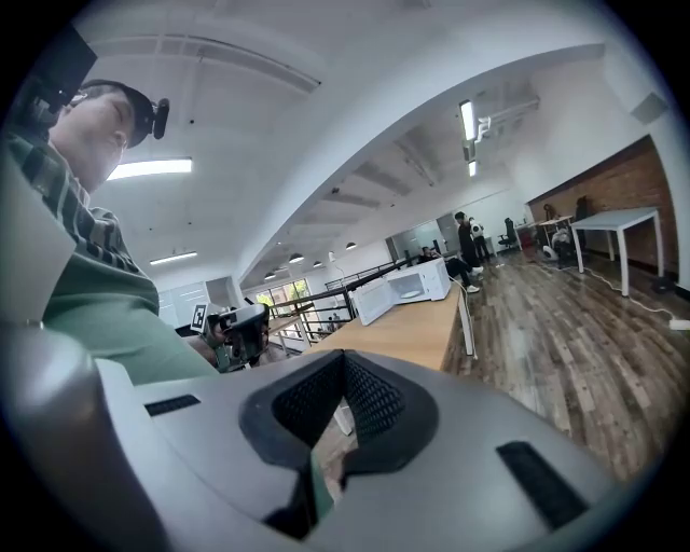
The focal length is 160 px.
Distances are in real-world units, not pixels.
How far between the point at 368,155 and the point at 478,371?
2.175m

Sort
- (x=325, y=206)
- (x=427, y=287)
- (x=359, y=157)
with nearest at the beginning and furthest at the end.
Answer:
(x=427, y=287)
(x=359, y=157)
(x=325, y=206)

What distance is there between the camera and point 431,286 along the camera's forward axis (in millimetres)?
1029

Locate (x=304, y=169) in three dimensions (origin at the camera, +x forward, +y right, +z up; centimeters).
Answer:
(179.7, -51.6, 129.9)

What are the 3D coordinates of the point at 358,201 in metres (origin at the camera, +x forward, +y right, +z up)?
(5.787, 0.468, 2.732)

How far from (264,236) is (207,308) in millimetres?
2970

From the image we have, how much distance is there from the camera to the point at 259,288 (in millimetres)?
5955

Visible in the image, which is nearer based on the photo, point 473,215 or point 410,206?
point 473,215

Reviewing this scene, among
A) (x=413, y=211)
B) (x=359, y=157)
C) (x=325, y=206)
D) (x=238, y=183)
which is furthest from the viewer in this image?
(x=413, y=211)

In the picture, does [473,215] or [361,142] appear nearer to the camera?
[361,142]

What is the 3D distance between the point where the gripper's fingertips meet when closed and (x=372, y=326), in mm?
992

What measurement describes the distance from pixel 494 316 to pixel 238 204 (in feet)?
18.183

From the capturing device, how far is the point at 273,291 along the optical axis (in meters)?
6.108

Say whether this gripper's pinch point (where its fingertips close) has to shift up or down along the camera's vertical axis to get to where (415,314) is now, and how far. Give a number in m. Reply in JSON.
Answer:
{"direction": "down", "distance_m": 0.203}

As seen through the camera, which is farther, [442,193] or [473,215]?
[442,193]

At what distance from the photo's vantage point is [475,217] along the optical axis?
4.731 metres

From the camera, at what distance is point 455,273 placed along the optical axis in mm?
3052

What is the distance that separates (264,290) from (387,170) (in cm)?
604.0

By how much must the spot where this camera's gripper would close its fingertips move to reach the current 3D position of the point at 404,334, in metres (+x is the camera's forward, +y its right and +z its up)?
(0.649, 0.299, -0.250)

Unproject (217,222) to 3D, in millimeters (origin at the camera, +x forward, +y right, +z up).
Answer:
(3807, -3653, 1458)

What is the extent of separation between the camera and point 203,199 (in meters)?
2.778

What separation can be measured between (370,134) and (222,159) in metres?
2.693

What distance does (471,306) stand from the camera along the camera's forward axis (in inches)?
86.80

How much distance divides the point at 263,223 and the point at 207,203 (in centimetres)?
181.1

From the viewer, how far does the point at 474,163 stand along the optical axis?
123.25 inches

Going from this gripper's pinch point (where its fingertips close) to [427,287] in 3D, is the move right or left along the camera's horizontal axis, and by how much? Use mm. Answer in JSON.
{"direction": "right", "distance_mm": 569}

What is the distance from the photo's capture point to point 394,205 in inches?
266.76
